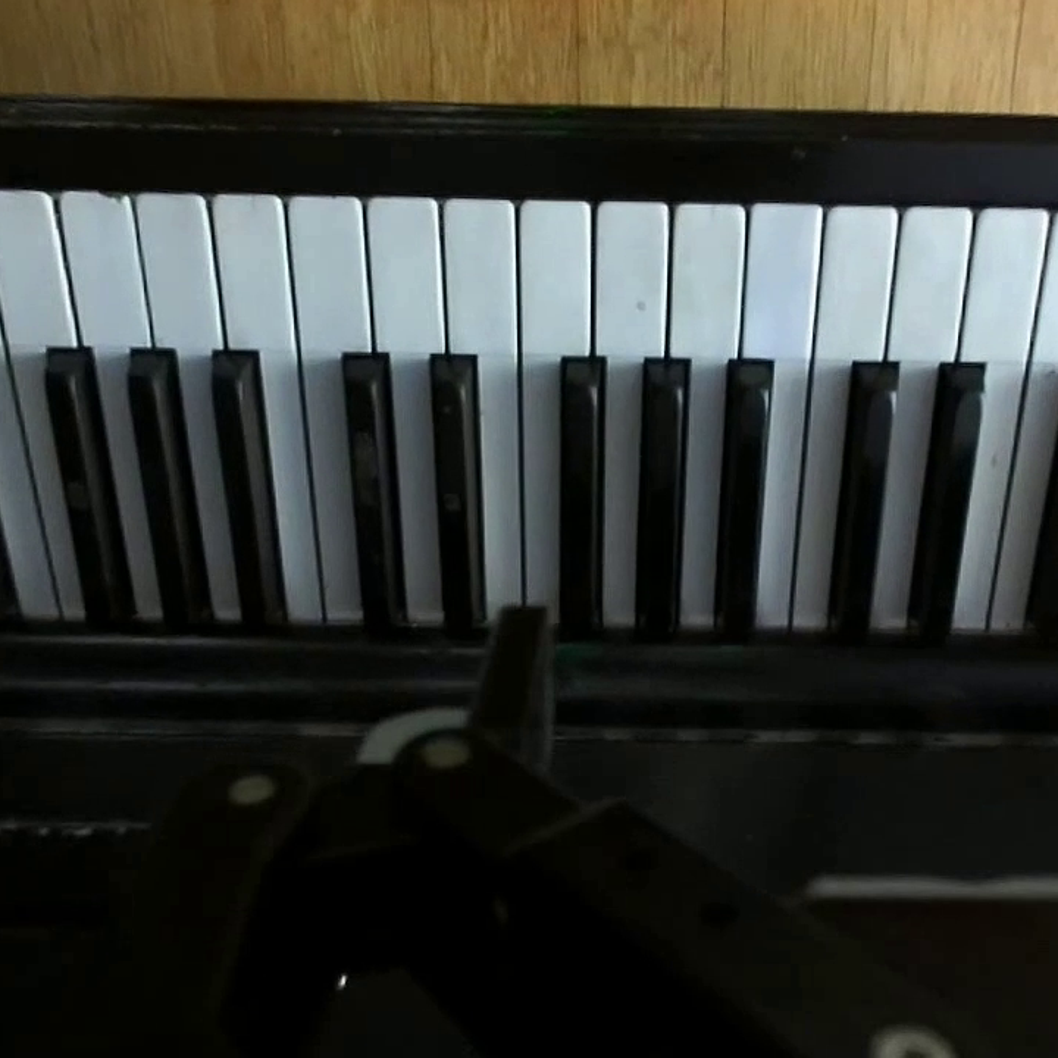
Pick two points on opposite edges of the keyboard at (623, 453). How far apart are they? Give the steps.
Physical size ≈ 17.6 cm
Edges: (620, 637), (631, 112)
Apparent size = sqrt((631 - 620)^2 + (637 - 112)^2) = 525 px
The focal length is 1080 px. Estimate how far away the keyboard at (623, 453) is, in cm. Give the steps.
Distance from the camera = focal length * physical size / apparent size = 1080 * 17.6 / 525 = 36.2 cm
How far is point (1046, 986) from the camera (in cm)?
8.6
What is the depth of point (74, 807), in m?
0.284
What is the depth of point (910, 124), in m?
0.357
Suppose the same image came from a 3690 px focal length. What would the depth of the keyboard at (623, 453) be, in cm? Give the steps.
Distance from the camera = focal length * physical size / apparent size = 3690 * 17.6 / 525 = 123.7 cm
